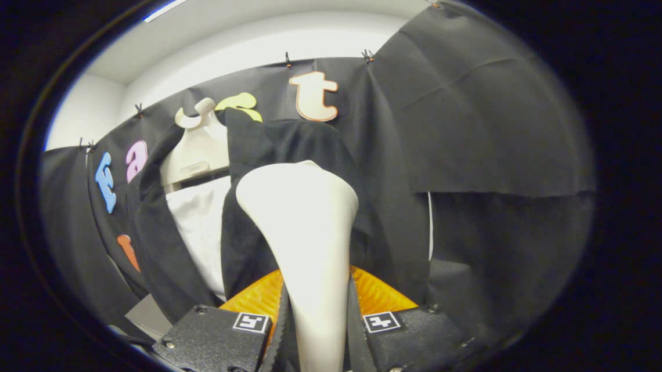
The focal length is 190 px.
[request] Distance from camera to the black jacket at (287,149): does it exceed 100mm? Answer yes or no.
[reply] Yes.
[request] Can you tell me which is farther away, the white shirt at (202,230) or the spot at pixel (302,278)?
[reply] white shirt at (202,230)
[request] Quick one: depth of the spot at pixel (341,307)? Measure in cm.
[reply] 9.1
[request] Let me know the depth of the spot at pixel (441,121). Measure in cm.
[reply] 47.2
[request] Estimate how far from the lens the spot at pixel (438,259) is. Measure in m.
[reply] 0.682
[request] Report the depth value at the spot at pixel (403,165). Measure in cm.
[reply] 70.1
